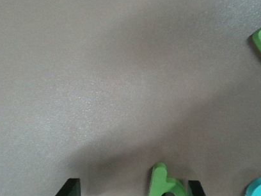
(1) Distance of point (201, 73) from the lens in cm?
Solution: 15.3 centimeters
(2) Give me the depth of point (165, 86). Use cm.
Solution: 15.5 centimeters
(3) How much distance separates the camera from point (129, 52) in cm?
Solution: 15.6 centimeters
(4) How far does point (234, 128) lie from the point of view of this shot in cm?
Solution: 15.4 centimeters
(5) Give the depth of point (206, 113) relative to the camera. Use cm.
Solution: 15.4 centimeters
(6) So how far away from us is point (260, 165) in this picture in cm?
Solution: 15.4 centimeters
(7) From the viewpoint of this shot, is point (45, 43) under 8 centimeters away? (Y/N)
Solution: N
